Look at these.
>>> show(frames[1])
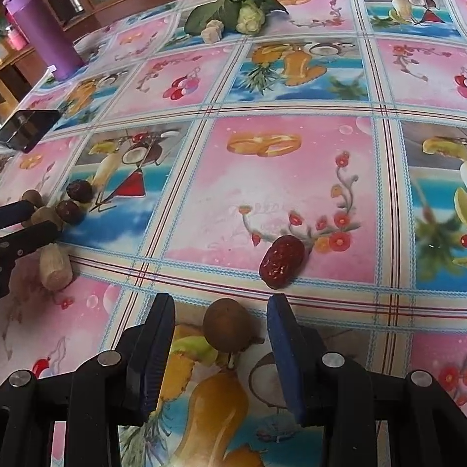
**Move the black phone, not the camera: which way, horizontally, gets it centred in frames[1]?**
Right

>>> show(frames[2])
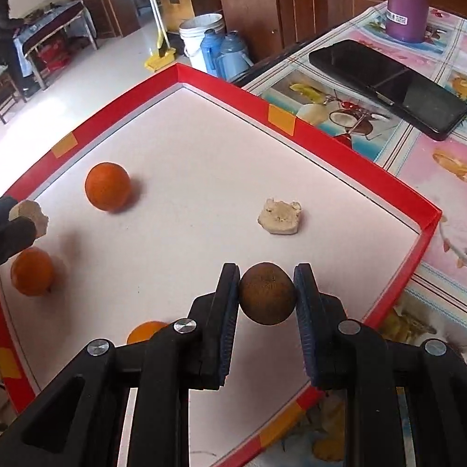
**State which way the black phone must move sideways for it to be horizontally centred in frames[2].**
Left

